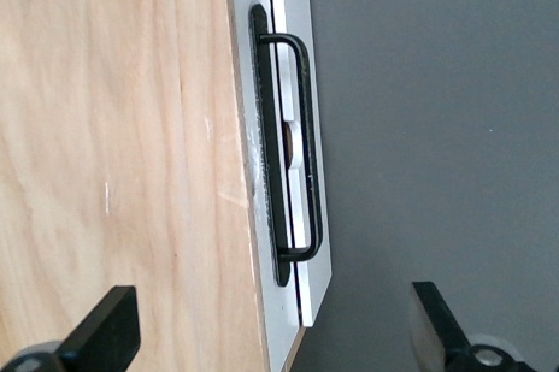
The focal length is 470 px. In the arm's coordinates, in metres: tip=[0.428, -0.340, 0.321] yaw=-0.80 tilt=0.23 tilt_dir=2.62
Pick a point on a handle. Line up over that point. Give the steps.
Handle: pixel (309, 152)
Where the gripper would land: (364, 149)
Offset right in the image ≈ -0.027 m
Offset up in the image ≈ 0.023 m
Image right, in the arm's axes = (cos(yaw), sin(yaw)) = (cos(-0.80), sin(-0.80)) = (0.697, -0.717)
Image up, in the arm's axes = (-sin(yaw), cos(yaw)) = (0.717, 0.697)
Move = offset right × image right + offset up × image up = -0.027 × (0.697, -0.717) + 0.023 × (0.717, 0.697) = (-0.002, 0.035) m
New position = tip + move = (0.428, -0.340) + (-0.002, 0.035) = (0.426, -0.305) m
Distance to move = √((-0.002)² + 0.035²) = 0.035 m
Lined up before moving (within 0.02 m)? 0.035 ≥ 0.02, so no
